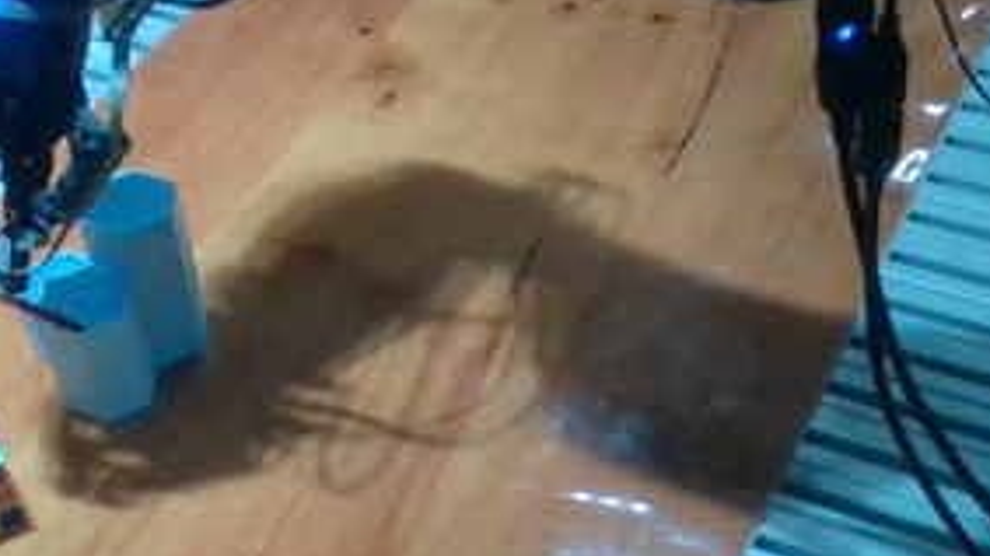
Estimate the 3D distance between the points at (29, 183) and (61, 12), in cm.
9.1
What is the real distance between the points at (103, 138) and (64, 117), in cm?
2.5
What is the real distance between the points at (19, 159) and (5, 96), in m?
0.03
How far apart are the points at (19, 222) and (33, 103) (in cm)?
6.2
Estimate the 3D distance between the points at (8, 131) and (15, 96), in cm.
1.8
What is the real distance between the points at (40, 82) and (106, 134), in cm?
4.3
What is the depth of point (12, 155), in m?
0.83
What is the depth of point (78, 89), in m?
0.83
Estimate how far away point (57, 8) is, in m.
0.80
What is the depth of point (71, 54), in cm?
82.0
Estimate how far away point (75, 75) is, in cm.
82.7
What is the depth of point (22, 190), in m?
0.84
